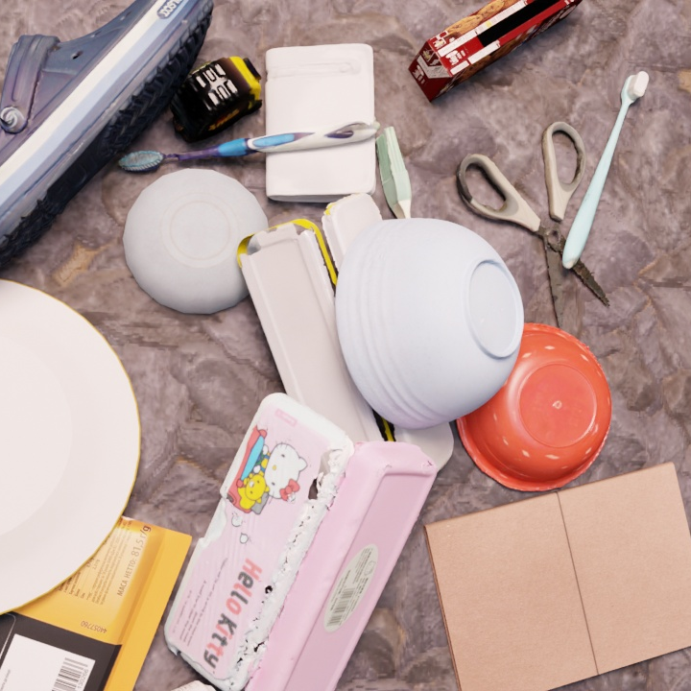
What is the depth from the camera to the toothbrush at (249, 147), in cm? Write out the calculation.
Opposite edges: (119, 163), (379, 130)
True size parallel to the image plane ≈ 18.7 cm
Size in the image = sqrt((379 - 119)^2 + (163 - 130)^2) = 262 px
Focal length ≈ 880 px
Depth = focal length * true size / size in the image = 880 * 18.7 / 262 = 62.8 cm
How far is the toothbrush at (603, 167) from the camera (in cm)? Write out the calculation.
Opposite edges: (641, 70), (564, 267)
True size parallel to the image plane ≈ 16.8 cm
Size in the image = sqrt((641 - 564)^2 + (267 - 70)^2) = 212 px
Depth = focal length * true size / size in the image = 880 * 16.8 / 212 = 69.7 cm
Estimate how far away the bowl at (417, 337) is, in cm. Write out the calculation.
Opposite edges: (429, 218), (429, 428)
True size parallel to the image plane ≈ 14.1 cm
Size in the image = 428 - 218 = 210 px
Depth = focal length * true size / size in the image = 880 * 14.1 / 210 = 59.1 cm
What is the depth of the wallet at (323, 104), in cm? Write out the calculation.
Opposite edges: (319, 45), (319, 202)
True size parallel to the image plane ≈ 11.7 cm
Size in the image = 202 - 45 = 157 px
Depth = focal length * true size / size in the image = 880 * 11.7 / 157 = 65.6 cm
